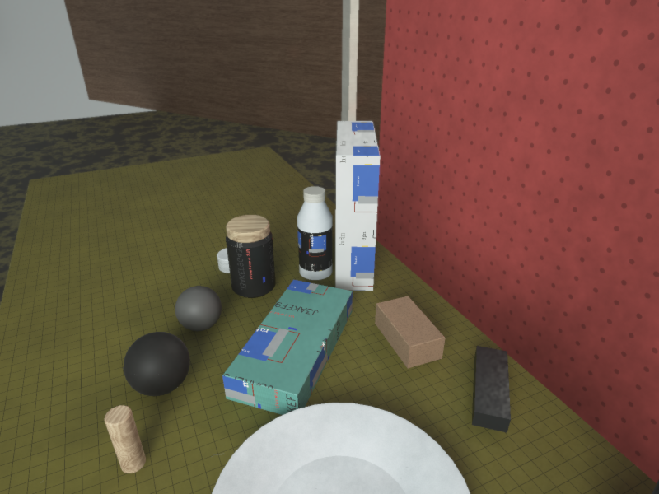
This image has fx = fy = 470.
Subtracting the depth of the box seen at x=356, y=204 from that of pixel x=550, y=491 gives -19.8 centimeters.
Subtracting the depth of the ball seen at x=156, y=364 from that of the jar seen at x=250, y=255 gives 14.9 centimeters.
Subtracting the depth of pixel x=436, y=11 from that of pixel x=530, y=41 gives -21.0 centimeters.
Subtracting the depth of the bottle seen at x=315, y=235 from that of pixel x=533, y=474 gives -23.8 centimeters.
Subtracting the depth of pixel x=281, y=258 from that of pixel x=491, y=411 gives -29.1 centimeters.
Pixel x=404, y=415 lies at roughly 48.2 centimeters from the camera.
